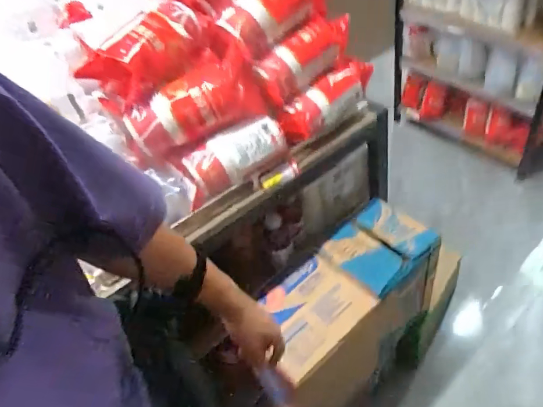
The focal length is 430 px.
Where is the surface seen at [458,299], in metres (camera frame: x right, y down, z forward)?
(0.811, 0.418, 1.783)

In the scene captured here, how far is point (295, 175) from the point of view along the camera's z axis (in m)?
0.957

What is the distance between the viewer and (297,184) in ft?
3.425

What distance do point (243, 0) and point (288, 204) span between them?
0.463 m

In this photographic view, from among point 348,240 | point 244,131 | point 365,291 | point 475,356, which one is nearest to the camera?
point 244,131

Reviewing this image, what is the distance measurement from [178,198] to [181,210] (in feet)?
0.082

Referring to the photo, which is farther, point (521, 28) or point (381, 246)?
point (521, 28)

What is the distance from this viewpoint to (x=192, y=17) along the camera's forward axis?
3.081ft

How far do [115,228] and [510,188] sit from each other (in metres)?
2.188

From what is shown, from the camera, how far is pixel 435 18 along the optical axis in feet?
6.435

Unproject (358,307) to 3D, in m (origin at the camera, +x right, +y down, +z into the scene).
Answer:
(0.202, 0.238, 0.974)

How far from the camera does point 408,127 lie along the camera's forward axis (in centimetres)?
238.5

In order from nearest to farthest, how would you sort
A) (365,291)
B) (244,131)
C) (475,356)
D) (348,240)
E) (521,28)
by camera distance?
(244,131) < (365,291) < (348,240) < (475,356) < (521,28)

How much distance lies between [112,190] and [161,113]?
1.732 feet

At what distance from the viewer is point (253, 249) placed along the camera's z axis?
1087mm

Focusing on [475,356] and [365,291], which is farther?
[475,356]

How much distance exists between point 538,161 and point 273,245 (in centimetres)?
177.7

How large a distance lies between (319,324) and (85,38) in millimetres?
784

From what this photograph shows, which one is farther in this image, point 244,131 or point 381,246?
point 381,246

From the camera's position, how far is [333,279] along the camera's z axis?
103.7 cm

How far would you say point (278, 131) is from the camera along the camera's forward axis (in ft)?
3.047

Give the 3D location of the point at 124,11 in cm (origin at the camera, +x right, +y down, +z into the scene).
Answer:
(-32.3, -43.1, 103.9)

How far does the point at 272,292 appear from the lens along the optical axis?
3.469ft
